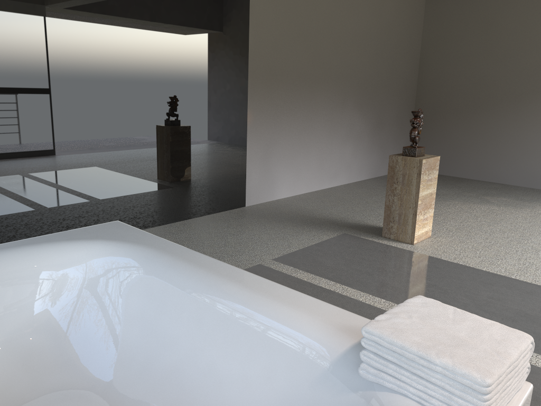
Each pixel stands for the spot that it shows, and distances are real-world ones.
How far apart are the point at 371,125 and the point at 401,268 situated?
3.48 meters

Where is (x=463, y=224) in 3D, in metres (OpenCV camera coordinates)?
(1.82, 0.25, 4.42)

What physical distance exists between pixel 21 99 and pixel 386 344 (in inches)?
115

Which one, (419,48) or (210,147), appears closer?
(210,147)

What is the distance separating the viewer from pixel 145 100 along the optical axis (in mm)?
3746

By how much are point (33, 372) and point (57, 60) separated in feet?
7.15

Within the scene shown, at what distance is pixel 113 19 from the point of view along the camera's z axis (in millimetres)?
3435

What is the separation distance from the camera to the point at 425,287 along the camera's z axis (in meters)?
2.96

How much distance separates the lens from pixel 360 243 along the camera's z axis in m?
3.78

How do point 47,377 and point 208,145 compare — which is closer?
point 47,377

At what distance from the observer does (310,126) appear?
5.41 m

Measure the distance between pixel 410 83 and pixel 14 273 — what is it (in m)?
6.33

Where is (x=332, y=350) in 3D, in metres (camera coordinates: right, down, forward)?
(0.18, 0.43, 1.34)

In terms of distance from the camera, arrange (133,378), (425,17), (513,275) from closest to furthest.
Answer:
(133,378) < (513,275) < (425,17)

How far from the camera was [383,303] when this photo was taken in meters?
2.72

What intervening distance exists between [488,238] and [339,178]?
233 centimetres

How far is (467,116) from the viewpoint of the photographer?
6756 millimetres

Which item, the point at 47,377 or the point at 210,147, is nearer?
the point at 47,377

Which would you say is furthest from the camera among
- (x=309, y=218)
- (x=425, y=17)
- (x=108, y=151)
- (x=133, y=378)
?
(x=425, y=17)

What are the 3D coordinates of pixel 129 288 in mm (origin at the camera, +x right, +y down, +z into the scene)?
(-593, 381, 1972)

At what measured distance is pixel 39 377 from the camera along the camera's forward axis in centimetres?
184

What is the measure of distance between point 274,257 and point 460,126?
464 centimetres

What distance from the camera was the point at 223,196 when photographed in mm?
4575
